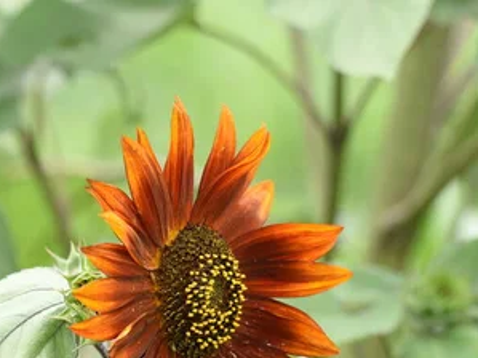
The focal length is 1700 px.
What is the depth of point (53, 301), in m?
0.483
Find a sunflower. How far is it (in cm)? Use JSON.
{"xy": [203, 293], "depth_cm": 51.0}
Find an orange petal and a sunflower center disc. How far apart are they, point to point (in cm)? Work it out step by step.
Orange petal: at (179, 168), depth ≈ 49.9 cm
Sunflower center disc: at (199, 293), depth ≈ 51.0 cm
Difference in the image plane ≈ 3.7 cm
Depth difference = 51.0 - 49.9 = 1.1 cm
Distance = √(difference in the image plane² + depth difference²) = √(3.7² + 1.1²) = 3.9 cm
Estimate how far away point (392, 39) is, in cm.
57.9
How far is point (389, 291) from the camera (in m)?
0.655
